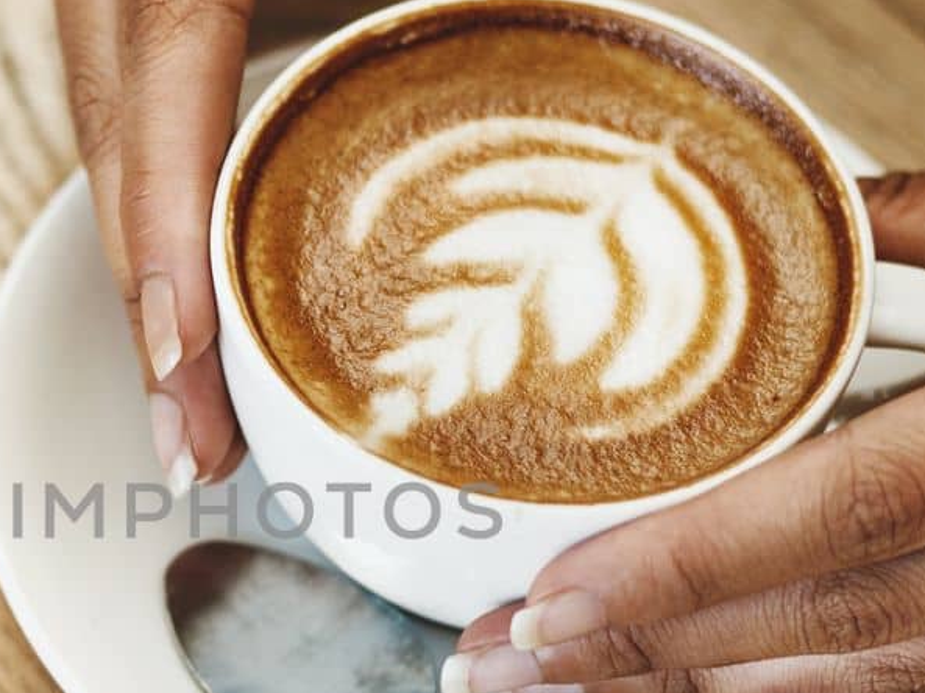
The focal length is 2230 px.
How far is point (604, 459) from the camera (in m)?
0.32
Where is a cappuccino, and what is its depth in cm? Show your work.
Pixel: (545, 248)
Endpoints: (236, 203), (860, 298)
Apparent size = √((860 − 236)² + (298 − 203)²) = 631 px
Physical size ≈ 9.4 cm
Depth = focal length × physical size ÷ apparent size = 2230 × 9.4 ÷ 631 = 33.2 cm
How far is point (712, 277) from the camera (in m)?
0.33
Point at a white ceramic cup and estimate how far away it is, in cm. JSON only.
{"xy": [473, 526], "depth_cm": 30.6}
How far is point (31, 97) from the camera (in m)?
0.41
